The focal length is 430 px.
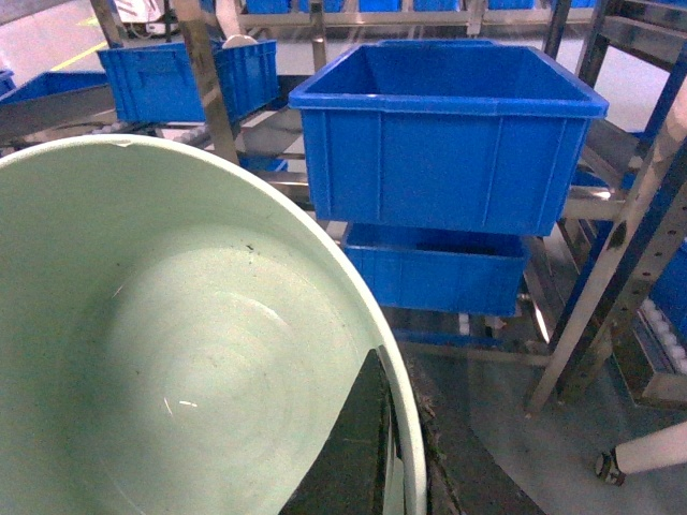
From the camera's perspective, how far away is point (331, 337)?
4.17 inches

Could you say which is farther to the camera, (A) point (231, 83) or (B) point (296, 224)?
(A) point (231, 83)

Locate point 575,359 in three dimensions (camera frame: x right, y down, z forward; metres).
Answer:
(0.530, 0.225, 1.018)

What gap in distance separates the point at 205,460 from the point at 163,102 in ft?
3.56

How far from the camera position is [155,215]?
10.4cm

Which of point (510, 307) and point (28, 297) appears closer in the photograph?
point (28, 297)

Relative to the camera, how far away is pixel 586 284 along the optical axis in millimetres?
799

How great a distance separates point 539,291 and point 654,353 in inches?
13.01

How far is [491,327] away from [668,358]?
1.762 ft

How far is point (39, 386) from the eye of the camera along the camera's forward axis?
0.11 meters

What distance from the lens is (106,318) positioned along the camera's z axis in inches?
4.72

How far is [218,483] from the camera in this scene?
4.51 inches

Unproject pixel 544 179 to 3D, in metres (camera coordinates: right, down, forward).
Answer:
(0.230, -0.104, 0.515)

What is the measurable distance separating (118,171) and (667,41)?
1.05 metres

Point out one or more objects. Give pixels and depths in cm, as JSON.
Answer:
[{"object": "smooth pale mint-green bowl", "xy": [181, 343], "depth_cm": 11.9}, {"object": "large blue plastic crate", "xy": [446, 128], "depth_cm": 49.3}]

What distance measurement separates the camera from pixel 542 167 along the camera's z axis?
1.659ft

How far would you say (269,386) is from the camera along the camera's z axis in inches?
4.51
